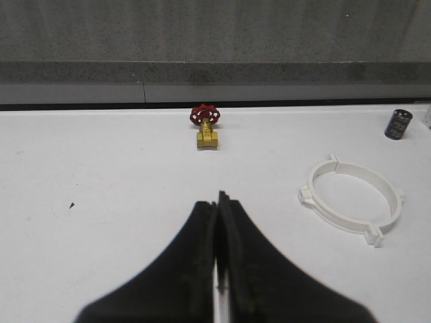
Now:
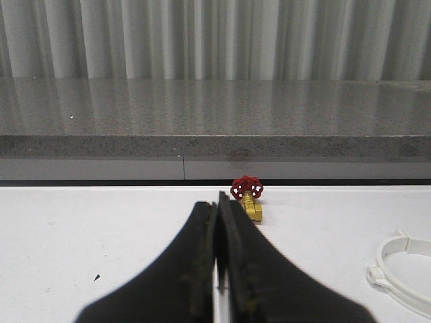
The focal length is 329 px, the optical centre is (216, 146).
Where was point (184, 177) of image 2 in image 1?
[143, 100]
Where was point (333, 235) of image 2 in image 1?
[277, 158]
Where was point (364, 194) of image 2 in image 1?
[311, 115]
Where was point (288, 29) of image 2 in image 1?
out of view
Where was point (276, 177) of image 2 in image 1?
[233, 100]
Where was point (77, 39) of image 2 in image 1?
out of view
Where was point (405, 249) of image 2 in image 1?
[334, 170]
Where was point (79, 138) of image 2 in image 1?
[32, 64]
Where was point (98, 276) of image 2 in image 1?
[73, 204]
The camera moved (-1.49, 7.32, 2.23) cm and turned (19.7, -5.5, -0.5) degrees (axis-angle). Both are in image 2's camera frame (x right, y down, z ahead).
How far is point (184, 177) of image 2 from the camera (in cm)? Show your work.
Match in image 1: (143, 100)
Lens distortion: small
With the camera's turn undone = (143, 100) rotated by (-19.7, 5.5, 0.5) degrees = (175, 214)
Parallax in y = 214 - 177 = 37 px
Pixels from centre = 214 - 146 = 68 px
Depth = (focal length · move down - pixels from centre · move ahead) / parallax = (329 · 7.32 - 68 · 2.23) / 37 = (2408.28 - 151.64) / 37 = 2256.64 / 37 = 61.0 cm
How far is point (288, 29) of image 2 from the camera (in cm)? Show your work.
Match in image 1: out of view, so can't triangulate
Depth by eye ≈ 105.9 cm
